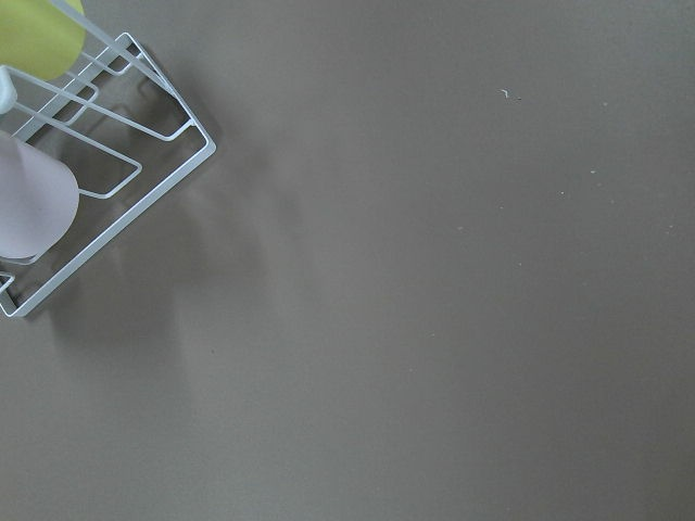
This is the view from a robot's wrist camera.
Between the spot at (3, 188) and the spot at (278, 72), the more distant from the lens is the spot at (278, 72).
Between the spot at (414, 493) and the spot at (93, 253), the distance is 321 mm.
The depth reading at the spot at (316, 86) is 405 mm.
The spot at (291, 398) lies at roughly 385 mm from the camera.
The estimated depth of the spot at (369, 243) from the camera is 385 mm.
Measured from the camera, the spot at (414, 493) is 361 mm away.
